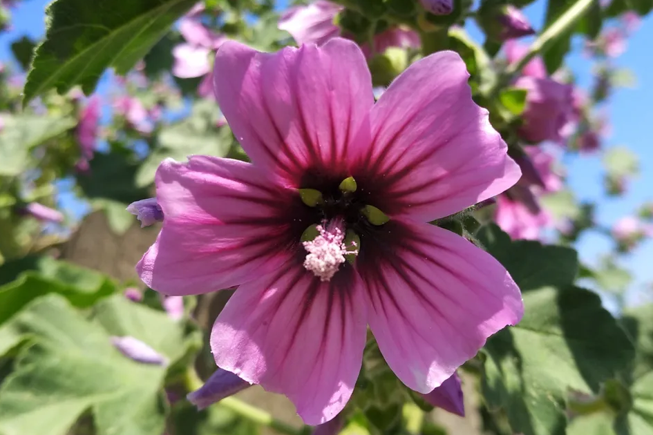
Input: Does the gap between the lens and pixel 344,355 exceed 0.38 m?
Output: no
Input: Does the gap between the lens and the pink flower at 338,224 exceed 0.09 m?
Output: yes
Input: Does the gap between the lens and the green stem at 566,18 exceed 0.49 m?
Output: no
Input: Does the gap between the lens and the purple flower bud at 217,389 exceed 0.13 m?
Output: yes
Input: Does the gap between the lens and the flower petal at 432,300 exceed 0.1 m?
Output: yes
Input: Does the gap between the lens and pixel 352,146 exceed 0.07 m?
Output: yes
